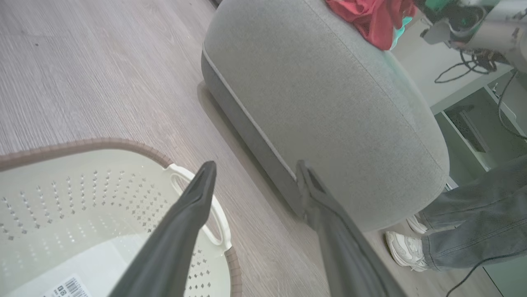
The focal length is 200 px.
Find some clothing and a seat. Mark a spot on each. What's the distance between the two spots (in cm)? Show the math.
Clothing: pixel (370, 16), depth ≈ 33.6 cm
Seat: pixel (329, 103), depth ≈ 36.5 cm
Difference across the image ≈ 15.8 cm
Depth difference = 36.5 − 33.6 = 2.9 cm
Distance = √(difference across the image² + depth difference²) = √(15.8² + 2.9²) = 16.1 cm
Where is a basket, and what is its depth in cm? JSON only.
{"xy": [82, 198], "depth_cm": 24.0}
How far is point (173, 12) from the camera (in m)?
0.711
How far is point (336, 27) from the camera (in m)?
0.361
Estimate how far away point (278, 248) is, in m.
0.461
